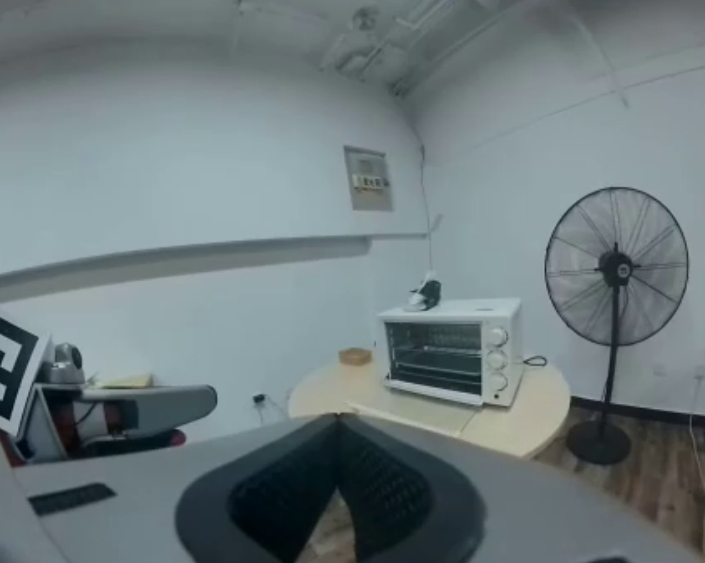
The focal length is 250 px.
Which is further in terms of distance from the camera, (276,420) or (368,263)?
(368,263)

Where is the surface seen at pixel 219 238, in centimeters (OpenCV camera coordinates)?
(-80.8, -27.3, 142.7)

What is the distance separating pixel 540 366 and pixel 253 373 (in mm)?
1640

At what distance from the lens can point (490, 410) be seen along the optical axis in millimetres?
607

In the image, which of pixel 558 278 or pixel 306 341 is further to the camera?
pixel 306 341

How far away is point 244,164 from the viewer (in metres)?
1.527

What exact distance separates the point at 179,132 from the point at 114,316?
122.4cm

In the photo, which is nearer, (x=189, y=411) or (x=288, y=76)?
(x=189, y=411)

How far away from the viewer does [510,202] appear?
1757mm

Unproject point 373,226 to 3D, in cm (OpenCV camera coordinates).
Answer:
(17.2, -45.4, 205.6)

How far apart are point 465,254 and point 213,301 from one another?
6.675ft

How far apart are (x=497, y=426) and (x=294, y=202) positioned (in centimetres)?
167.5

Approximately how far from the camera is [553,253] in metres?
1.109

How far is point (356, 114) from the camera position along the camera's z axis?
2063 mm

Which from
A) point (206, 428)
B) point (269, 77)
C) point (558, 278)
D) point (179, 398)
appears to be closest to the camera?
point (179, 398)

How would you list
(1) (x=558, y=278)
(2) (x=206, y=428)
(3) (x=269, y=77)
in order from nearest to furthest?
(1) (x=558, y=278)
(2) (x=206, y=428)
(3) (x=269, y=77)

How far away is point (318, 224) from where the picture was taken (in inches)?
70.58

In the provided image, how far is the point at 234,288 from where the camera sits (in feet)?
5.250

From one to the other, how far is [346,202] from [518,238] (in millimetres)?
1349

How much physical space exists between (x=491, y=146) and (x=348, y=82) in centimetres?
141.1

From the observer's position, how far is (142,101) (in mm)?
1143

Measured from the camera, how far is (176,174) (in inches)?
50.91

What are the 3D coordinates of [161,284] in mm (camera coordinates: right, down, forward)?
(-1195, 10, 1349)
